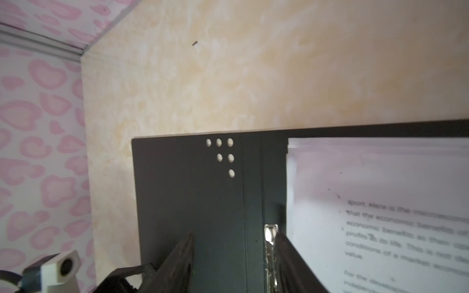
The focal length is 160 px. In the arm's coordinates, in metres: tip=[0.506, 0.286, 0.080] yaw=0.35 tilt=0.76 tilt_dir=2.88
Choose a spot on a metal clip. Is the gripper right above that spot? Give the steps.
Metal clip: at (271, 228)
Where the gripper would land: (273, 205)
Offset right in the image ≈ -0.002 m
Offset up in the image ≈ -0.020 m
Image right, in the arm's axes = (cos(yaw), sin(yaw)) = (cos(0.35), sin(0.35)) = (0.939, 0.343)
Image up, in the arm's axes = (-sin(yaw), cos(yaw)) = (-0.343, 0.939)
Move = offset right · image right + offset up · image up = -0.002 · (0.939, 0.343) + (-0.020) · (-0.343, 0.939) = (0.005, -0.019) m
New position = tip + move = (0.506, 0.286) + (0.005, -0.019) = (0.511, 0.267) m
Length of the move = √(0.005² + (-0.019)²) = 0.01965 m
Lined up (within 0.02 m)? 0.01965 < 0.02, so yes
